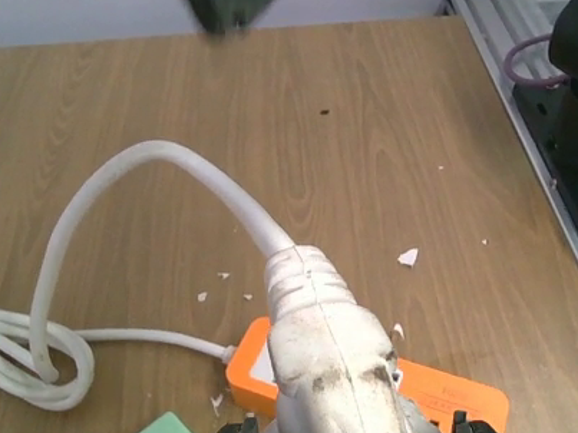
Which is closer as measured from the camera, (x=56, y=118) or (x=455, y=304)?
(x=455, y=304)

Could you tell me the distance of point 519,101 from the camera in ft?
1.67

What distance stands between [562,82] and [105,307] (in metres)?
0.44

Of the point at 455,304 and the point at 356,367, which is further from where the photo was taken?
the point at 455,304

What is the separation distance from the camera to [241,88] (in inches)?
22.08

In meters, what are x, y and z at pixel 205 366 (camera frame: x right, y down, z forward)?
(-0.053, 0.096, 0.362)

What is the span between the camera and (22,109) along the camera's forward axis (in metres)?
0.56

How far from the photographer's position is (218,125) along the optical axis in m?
0.53

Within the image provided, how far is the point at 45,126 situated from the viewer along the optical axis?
0.54m

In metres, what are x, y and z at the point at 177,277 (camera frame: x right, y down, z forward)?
(-0.079, 0.044, 0.412)

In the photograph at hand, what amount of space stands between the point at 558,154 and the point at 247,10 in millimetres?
402

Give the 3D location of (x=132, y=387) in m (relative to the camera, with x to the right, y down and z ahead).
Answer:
(-0.097, 0.107, 0.357)

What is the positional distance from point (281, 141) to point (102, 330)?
0.22 metres

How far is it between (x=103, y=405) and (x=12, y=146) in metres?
0.28

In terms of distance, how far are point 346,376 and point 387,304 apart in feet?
1.00

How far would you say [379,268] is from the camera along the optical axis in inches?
15.79

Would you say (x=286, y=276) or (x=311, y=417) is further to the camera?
(x=286, y=276)

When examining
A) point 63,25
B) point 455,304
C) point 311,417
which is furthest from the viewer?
point 63,25

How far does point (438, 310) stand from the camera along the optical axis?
1.223ft

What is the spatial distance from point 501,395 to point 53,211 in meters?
0.36

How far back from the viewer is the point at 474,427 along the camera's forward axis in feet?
0.26

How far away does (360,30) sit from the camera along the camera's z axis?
0.62m

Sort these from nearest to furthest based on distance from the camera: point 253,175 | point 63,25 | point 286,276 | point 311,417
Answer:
1. point 311,417
2. point 286,276
3. point 253,175
4. point 63,25
